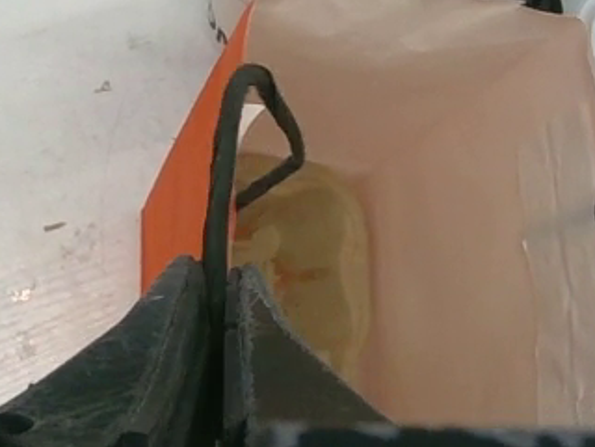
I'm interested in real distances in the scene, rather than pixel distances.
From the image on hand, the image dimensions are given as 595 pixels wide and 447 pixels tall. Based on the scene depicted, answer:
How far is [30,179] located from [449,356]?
26.8 centimetres

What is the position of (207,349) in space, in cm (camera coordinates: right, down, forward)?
(-1.3, 1.8, 11.6)

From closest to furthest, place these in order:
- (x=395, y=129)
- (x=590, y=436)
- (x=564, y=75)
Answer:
(x=590, y=436) < (x=564, y=75) < (x=395, y=129)

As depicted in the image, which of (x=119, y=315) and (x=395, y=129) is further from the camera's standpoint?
(x=119, y=315)

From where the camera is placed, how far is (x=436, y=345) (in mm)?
336

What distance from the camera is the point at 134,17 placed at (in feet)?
1.656

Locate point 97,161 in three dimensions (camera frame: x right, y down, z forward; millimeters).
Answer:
(-121, -38, 477)

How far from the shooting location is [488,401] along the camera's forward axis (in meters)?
0.301

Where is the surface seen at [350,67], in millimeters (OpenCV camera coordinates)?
(18, -54, 276)

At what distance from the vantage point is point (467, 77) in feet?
0.941

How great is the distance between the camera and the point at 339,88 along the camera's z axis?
0.960 ft

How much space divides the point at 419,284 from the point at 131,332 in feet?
0.838

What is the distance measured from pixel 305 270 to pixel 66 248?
0.160 metres

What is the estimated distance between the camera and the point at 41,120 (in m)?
0.473

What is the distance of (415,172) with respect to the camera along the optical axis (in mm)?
346

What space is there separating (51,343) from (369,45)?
0.275m

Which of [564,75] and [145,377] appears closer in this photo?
[145,377]

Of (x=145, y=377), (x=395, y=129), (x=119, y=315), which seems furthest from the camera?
(x=119, y=315)

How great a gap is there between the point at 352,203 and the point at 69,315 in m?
0.181

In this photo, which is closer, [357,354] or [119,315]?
[357,354]

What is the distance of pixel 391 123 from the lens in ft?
1.066

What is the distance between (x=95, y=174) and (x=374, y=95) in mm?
232

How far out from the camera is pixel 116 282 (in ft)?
1.524
